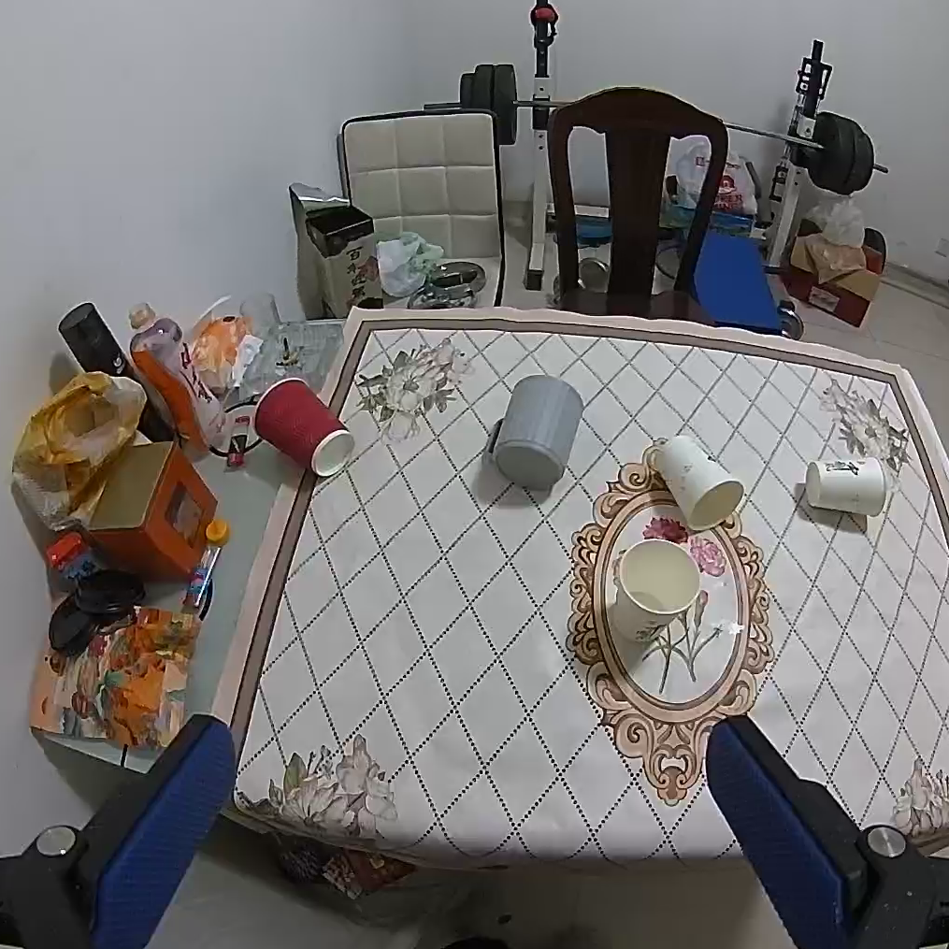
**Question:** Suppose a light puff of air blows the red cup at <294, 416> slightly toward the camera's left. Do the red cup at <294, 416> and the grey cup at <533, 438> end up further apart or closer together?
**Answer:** further apart

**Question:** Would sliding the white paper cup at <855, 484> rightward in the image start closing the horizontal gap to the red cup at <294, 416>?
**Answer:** no

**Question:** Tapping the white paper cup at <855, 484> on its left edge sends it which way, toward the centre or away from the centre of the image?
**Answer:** away from the centre

